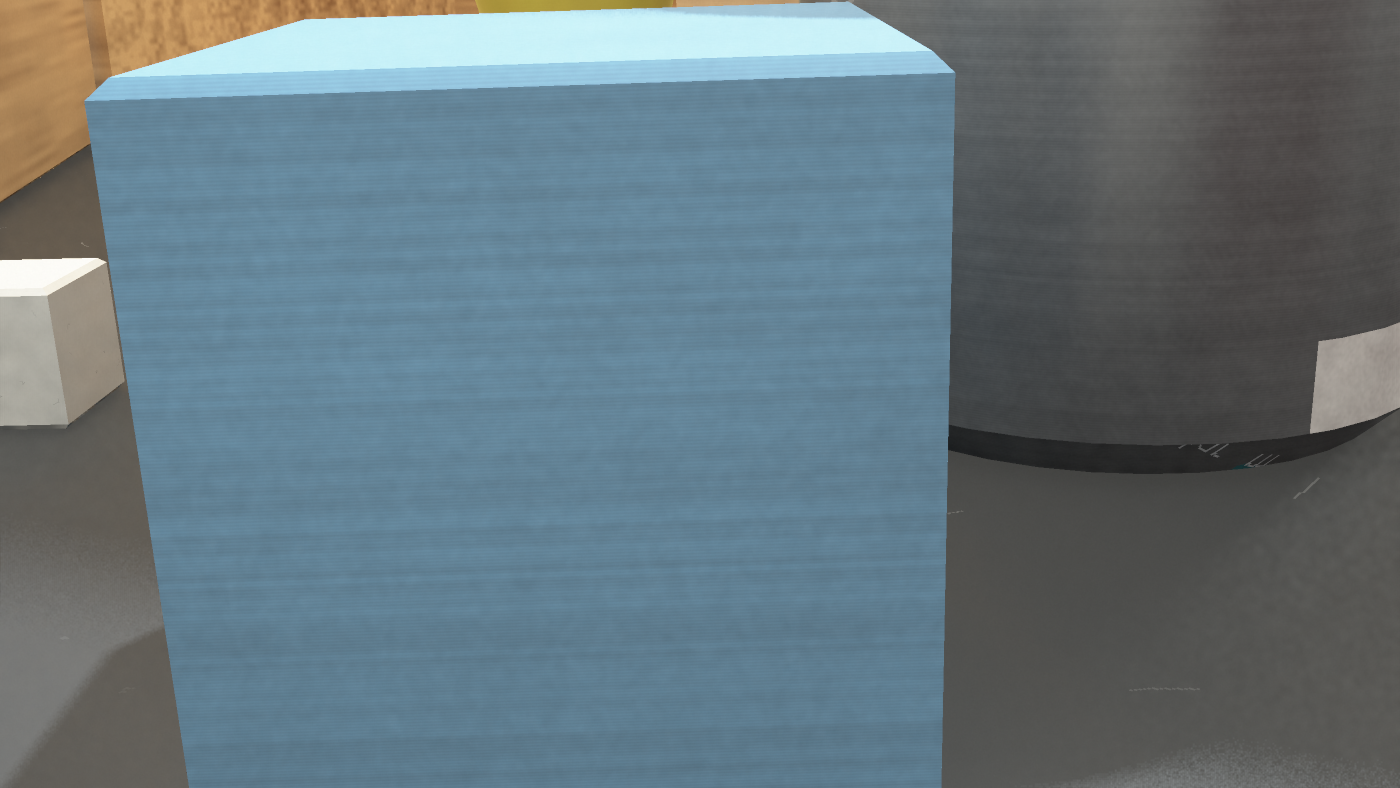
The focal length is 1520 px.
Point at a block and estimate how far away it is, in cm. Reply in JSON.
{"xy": [543, 395], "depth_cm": 11.1}
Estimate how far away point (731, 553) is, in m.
0.115
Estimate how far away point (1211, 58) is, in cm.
17.0
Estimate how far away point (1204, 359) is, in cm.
18.0
